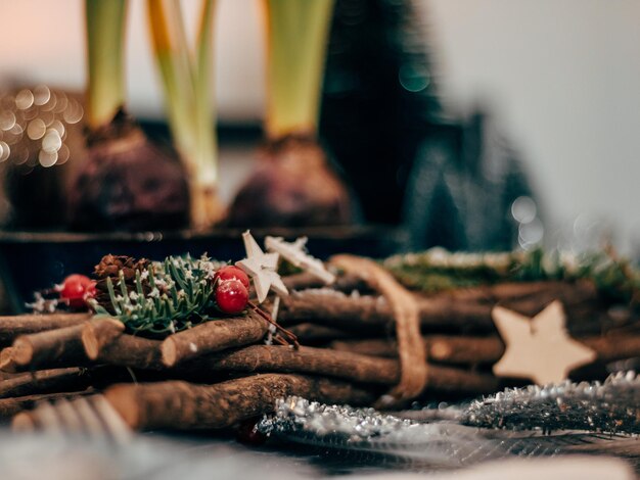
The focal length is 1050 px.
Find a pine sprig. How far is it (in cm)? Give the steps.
Location: (164, 295)
Opposite edges: (96, 310), (214, 285)
Apparent size = sqrt((214 - 96)^2 + (310 - 285)^2) = 121 px
Real size ≈ 4.0 cm
Distance = focal length * real size / apparent size = 1050 * 4.0 / 121 = 34.7 cm
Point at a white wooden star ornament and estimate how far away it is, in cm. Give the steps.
Location: (538, 345)
Opposite edges: (496, 327), (589, 363)
Apparent size = sqrt((589 - 496)^2 + (363 - 327)^2) = 100 px
Real size ≈ 4.1 cm
Distance = focal length * real size / apparent size = 1050 * 4.1 / 100 = 43.0 cm
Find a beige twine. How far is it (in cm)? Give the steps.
Location: (402, 326)
Opposite edges: (368, 258), (420, 392)
Apparent size = sqrt((420 - 368)^2 + (392 - 258)^2) = 144 px
Real size ≈ 5.6 cm
Distance = focal length * real size / apparent size = 1050 * 5.6 / 144 = 40.8 cm
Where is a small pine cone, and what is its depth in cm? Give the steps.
Location: (113, 274)
Opposite edges: (95, 296), (145, 258)
Apparent size = sqrt((145 - 95)^2 + (296 - 258)^2) = 63 px
Real size ≈ 2.1 cm
Distance = focal length * real size / apparent size = 1050 * 2.1 / 63 = 35.0 cm
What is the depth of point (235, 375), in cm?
35.6
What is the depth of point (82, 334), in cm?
32.5
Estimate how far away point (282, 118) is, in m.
0.526
